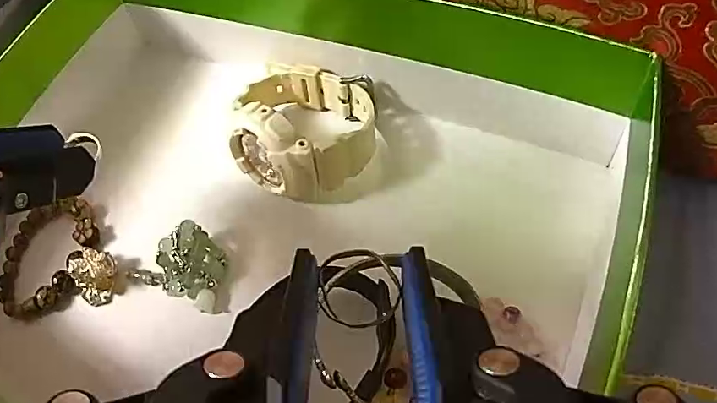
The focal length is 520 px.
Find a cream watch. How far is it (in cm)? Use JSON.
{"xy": [293, 167], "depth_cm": 19.9}
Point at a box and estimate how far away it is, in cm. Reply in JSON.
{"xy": [519, 133], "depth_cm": 21.8}
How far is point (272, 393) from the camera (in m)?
0.08
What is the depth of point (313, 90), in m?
0.24
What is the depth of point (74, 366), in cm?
18.5
